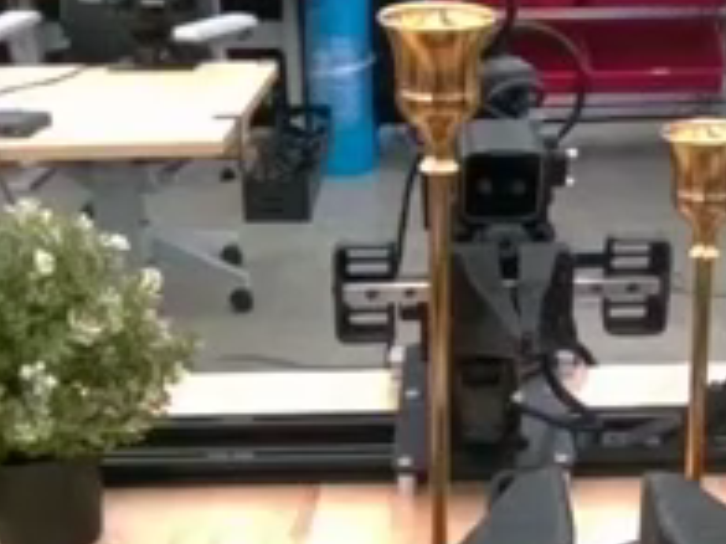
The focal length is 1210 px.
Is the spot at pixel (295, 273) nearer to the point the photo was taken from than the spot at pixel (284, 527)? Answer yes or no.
no

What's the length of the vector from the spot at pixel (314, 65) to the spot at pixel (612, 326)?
3.56m

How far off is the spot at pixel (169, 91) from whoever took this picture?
2.76m

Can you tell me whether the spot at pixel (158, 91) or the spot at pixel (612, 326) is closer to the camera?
the spot at pixel (612, 326)

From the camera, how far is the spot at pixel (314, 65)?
4.15m

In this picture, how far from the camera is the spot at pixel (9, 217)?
0.74m

